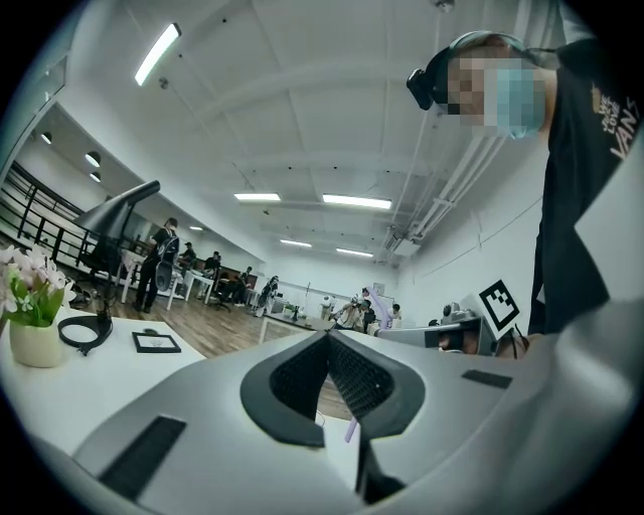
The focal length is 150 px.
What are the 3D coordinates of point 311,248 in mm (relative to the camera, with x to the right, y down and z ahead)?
(-432, -305, 5728)

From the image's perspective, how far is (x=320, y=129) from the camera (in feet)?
7.203

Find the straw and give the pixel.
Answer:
(351, 432)

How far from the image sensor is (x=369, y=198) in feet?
7.911

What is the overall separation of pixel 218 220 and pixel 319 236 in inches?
132.78

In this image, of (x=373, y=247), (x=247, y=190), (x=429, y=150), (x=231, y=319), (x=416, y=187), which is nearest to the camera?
(x=429, y=150)

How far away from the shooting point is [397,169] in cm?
245.1

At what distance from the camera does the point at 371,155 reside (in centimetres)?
242.6

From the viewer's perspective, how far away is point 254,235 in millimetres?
5694

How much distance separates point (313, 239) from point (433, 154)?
4256mm

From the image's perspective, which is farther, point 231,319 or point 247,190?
point 247,190

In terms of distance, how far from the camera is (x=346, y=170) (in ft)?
9.526

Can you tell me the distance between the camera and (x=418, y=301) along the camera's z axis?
3.309 meters

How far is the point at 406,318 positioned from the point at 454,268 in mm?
2310

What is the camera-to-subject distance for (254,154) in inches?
115.06

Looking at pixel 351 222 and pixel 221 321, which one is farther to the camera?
pixel 351 222

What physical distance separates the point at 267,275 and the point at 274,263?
0.531m

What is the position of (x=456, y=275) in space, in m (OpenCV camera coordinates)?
(2.184, 0.298, 2.008)
